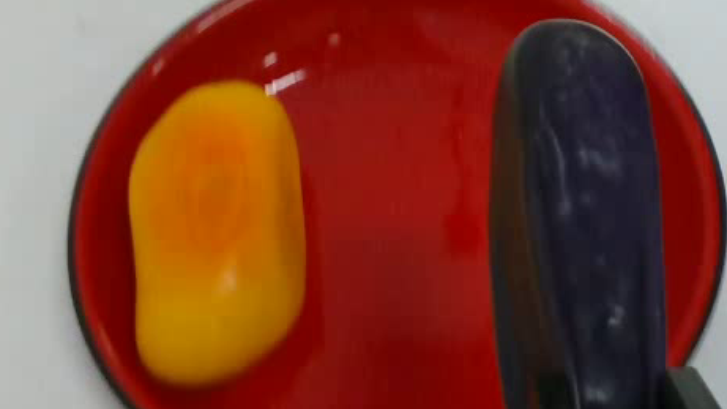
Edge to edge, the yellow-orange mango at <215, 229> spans 6.2cm.
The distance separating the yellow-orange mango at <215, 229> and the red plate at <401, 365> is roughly 8.7cm.
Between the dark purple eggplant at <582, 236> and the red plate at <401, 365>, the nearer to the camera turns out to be the dark purple eggplant.
